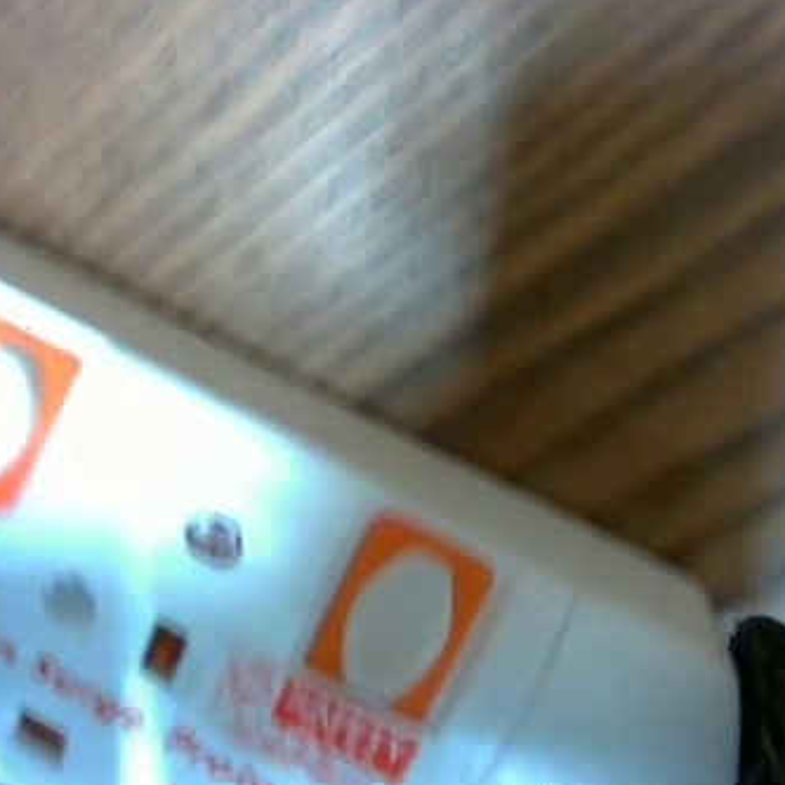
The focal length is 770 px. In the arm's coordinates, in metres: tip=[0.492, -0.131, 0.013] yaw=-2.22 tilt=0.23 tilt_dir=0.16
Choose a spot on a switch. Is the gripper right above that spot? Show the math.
Switch: pixel (401, 618)
Spot straight below the gripper: (356, 654)
Gap right in the picture ≈ 0.006 m
Gap up in the picture ≈ 0.010 m
Picture right, in the arm's axes = (cos(yaw), sin(yaw)) = (cos(-2.22), sin(-2.22)) = (-0.605, -0.797)
Picture up, in the arm's axes = (-sin(yaw), cos(yaw)) = (0.797, -0.605)
Move = gap right × picture right + gap up × picture up = 0.006 × (-0.605, -0.797) + 0.010 × (0.797, -0.605) = (0.004, -0.011) m
New position = tip + move = (0.492, -0.131) + (0.004, -0.011) = (0.496, -0.142) m
Length of the move = √(0.004² + (-0.011)²) = 0.012 m
Lined up (within 0.02 m)? 0.012 < 0.02, so yes
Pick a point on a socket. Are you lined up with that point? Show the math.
Socket: pixel (154, 484)
Spot straight below the gripper: (356, 654)
Gap right in the picture ≈ -0.022 m
Gap up in the picture ≈ 0.024 m
Picture right, in the arm's axes = (cos(yaw), sin(yaw)) = (cos(-2.22), sin(-2.22)) = (-0.605, -0.797)
Picture up, in the arm's axes = (-sin(yaw), cos(yaw)) = (0.797, -0.605)
Move = gap right × picture right + gap up × picture up = -0.022 × (-0.605, -0.797) + 0.024 × (0.797, -0.605) = (0.032, 0.003) m
New position = tip + move = (0.492, -0.131) + (0.032, 0.003) = (0.524, -0.128) m
Length of the move = √(0.032² + 0.003²) = 0.032 m
Lined up (within 0.02 m)? 0.032 ≥ 0.02, so no
